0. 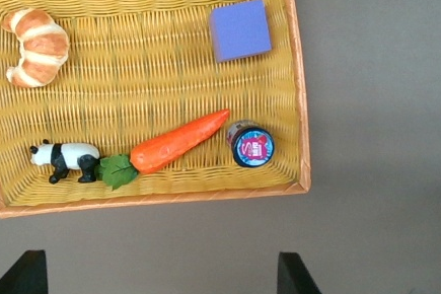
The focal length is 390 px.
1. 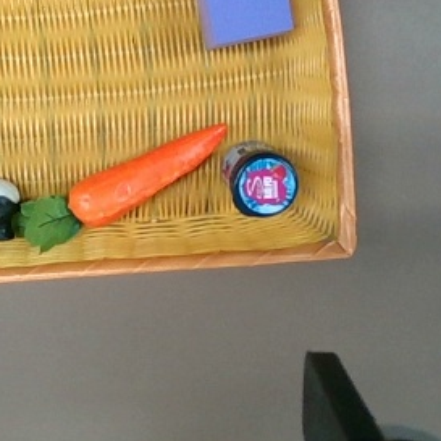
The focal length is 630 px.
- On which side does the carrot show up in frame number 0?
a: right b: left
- b
